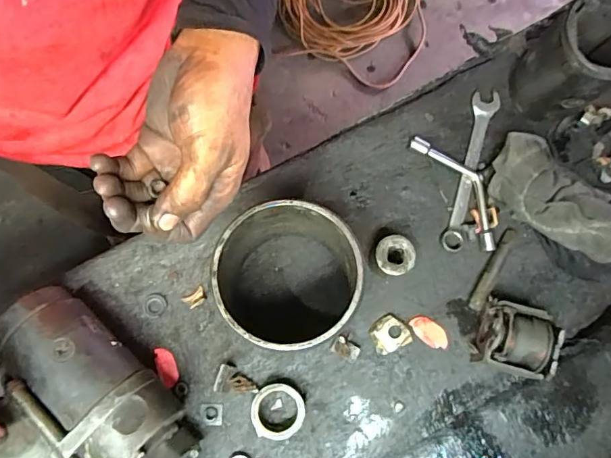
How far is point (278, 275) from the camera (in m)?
0.344
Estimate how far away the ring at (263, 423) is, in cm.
42.1
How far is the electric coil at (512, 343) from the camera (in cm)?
41.8
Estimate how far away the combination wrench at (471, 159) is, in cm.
46.9
